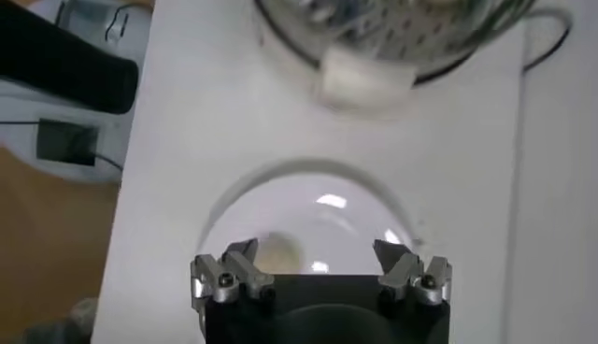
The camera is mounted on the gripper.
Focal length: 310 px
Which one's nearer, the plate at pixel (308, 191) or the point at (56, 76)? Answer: plate at pixel (308, 191)
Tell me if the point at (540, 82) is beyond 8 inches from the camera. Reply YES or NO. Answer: YES
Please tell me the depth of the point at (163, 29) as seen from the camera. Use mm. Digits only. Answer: 438
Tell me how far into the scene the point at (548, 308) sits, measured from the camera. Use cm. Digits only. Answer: 43.5
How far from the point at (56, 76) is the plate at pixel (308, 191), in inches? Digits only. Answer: 30.0
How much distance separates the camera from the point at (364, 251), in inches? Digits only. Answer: 17.1
